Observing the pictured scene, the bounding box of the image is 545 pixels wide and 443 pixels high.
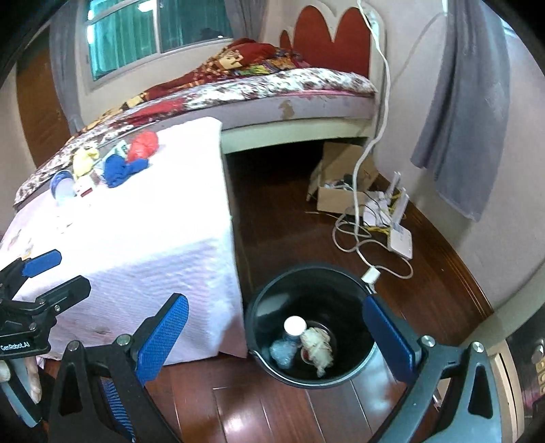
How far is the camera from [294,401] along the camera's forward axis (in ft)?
1.34

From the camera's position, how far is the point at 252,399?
0.42 metres

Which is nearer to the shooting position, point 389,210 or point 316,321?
point 316,321

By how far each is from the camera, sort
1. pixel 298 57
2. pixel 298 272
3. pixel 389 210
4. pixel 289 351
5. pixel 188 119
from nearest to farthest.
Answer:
pixel 298 272 → pixel 289 351 → pixel 188 119 → pixel 389 210 → pixel 298 57

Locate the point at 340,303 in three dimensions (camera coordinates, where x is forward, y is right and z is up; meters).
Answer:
(0.440, 0.151, -0.155)

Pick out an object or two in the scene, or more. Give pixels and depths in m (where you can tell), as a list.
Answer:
- bottle (293, 329): 0.471 m
- grey curtain (467, 112)
- bed (272, 91): 0.628 m
- cardboard box (340, 184)
- router (400, 238): 0.702 m
- black bin (312, 325)

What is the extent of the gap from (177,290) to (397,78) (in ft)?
3.42

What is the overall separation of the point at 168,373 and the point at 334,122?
43.21 inches

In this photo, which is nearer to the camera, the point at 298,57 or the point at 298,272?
the point at 298,272

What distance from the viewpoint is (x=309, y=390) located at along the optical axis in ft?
1.40

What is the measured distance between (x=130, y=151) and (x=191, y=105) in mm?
330

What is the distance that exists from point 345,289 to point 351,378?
191mm

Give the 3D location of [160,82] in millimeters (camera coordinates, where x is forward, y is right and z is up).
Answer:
(1397, -1094, 1469)

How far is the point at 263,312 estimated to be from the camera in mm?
402

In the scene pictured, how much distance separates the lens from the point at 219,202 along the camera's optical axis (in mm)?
238

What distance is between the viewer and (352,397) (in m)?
0.40

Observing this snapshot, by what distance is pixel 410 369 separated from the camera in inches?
2.12

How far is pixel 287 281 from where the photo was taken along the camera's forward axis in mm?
419
